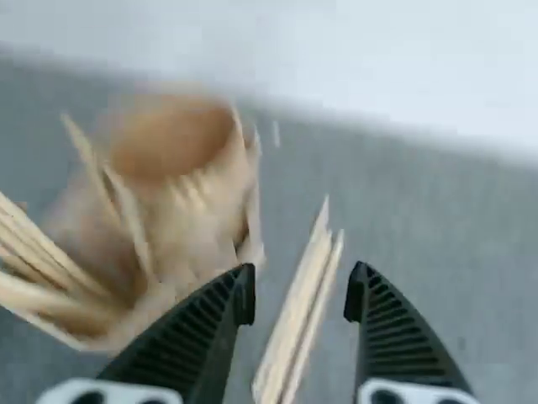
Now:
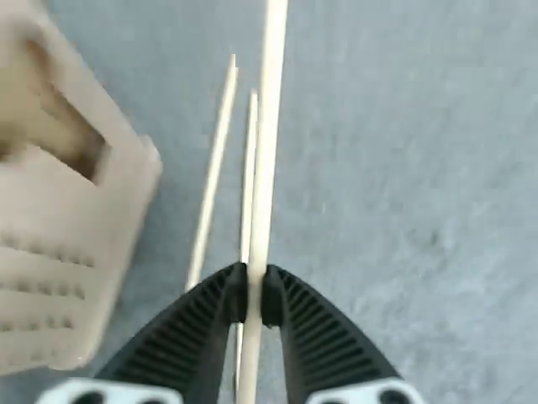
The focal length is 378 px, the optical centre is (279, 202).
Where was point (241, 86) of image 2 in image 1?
[330, 207]
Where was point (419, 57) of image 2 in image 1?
[461, 211]
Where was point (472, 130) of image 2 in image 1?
[498, 271]
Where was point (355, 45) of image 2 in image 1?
[414, 194]
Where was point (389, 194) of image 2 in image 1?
[431, 306]
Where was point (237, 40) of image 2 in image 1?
[331, 176]
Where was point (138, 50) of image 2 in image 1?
[262, 170]
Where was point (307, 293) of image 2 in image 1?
on the gripper
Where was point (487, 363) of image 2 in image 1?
out of view
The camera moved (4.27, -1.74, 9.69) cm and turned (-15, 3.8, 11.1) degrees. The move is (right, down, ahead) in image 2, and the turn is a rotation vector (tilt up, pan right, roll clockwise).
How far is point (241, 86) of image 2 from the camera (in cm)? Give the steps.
In image 1: (330, 207)
Lens distortion: small
Without the rotation = (330, 207) rotated by (15, -3.8, -11.1) degrees = (296, 99)
Disparity in x = 296 - 241 = 55 px
Pixels from centre = 296 - 279 = 17 px
Depth = (focal length * move right - pixels from centre * move ahead) / disparity = (378 * 4.27 - 17 * 9.69) / 55 = (1614.06 - 164.73) / 55 = 1449.33 / 55 = 26.4 cm
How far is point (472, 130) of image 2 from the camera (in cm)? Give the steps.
In image 1: (498, 271)
Lens distortion: small
Without the rotation = (498, 271) rotated by (15, -3.8, -11.1) degrees = (465, 132)
Disparity in x = 465 - 472 = -7 px, too small to triangulate
Estimated depth ~ 25.7 cm
